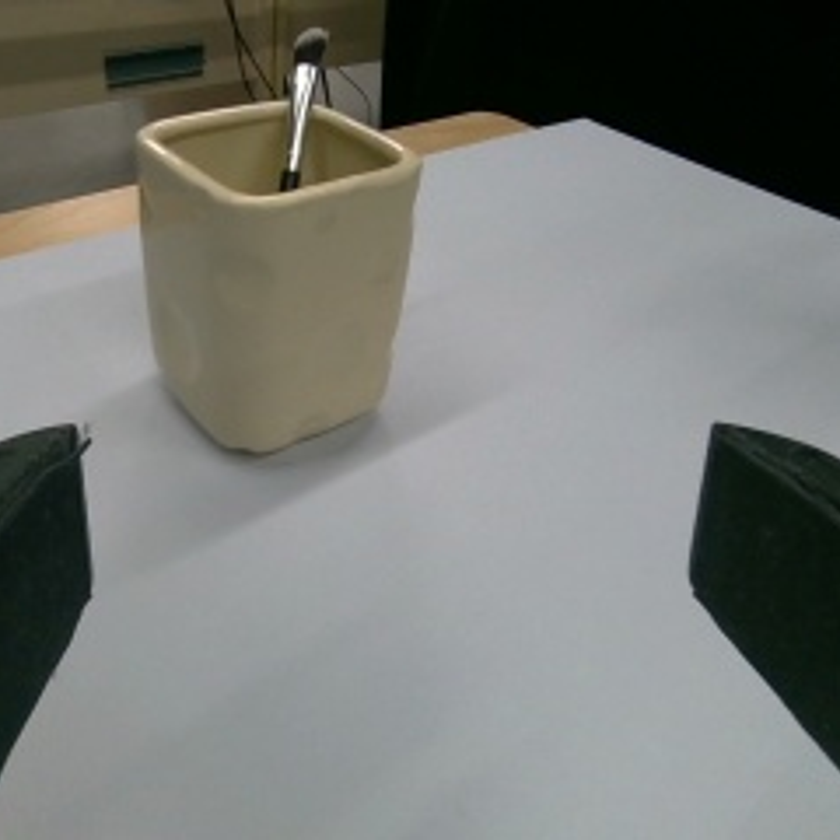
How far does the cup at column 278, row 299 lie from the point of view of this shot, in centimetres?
24.5cm

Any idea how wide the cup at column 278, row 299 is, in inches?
3.8in

